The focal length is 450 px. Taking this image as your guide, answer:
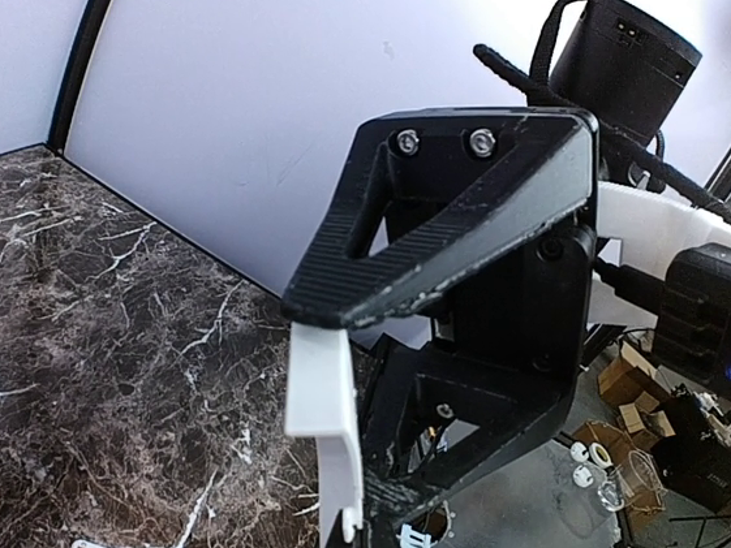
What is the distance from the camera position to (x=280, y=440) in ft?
1.50

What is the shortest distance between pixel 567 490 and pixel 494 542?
240 mm

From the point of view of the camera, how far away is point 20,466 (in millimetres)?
271

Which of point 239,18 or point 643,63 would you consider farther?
point 239,18

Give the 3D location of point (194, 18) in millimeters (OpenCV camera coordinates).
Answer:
(-265, -405, 592)

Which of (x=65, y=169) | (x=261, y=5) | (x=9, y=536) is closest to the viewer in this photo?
(x=9, y=536)

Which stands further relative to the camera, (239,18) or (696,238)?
(239,18)

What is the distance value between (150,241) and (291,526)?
1.471ft

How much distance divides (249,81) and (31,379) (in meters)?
0.50

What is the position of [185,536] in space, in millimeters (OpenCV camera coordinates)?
(-153, 224, 314)

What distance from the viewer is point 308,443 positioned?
1.560 feet

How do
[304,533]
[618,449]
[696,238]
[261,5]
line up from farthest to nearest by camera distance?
[618,449] → [261,5] → [304,533] → [696,238]

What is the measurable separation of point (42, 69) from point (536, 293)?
2.742ft

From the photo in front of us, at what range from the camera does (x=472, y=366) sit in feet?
0.50

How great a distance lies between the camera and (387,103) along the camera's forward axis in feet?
1.96

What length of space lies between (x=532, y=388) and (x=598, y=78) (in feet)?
0.41

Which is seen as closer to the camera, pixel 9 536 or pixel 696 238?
pixel 696 238

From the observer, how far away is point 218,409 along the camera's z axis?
1.468ft

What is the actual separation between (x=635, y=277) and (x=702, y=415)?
3.65 meters

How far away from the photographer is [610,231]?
12.7 centimetres

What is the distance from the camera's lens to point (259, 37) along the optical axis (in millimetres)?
589

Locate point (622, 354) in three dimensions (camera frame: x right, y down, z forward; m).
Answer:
(2.014, 0.614, 3.070)

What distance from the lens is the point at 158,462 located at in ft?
1.17
